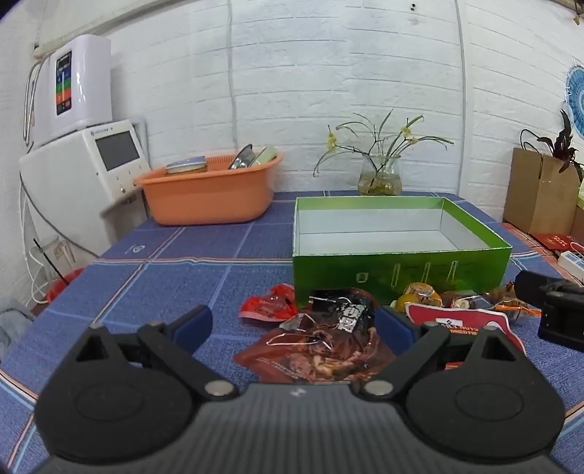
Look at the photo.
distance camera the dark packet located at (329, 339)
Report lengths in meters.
I'd estimate 0.21 m.
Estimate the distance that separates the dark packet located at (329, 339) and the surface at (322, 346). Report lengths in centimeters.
Roughly 1 cm.
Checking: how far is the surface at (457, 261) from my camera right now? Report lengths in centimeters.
27 cm, roughly.
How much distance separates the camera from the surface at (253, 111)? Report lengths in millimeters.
666 mm, roughly.
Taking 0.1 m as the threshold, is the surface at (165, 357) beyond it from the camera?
No.
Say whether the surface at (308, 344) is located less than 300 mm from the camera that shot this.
Yes.
